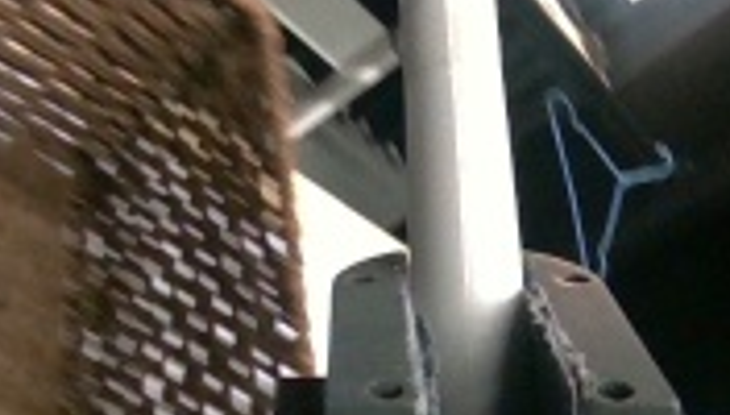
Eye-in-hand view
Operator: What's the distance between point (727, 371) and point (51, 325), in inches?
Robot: 55.1 in
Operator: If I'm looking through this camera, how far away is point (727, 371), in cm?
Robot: 150.8 cm
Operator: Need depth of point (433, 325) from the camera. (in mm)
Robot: 97 mm
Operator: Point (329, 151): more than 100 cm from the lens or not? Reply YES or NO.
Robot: YES
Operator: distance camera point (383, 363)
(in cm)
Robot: 8.6 cm
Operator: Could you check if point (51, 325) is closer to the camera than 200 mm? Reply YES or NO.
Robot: NO
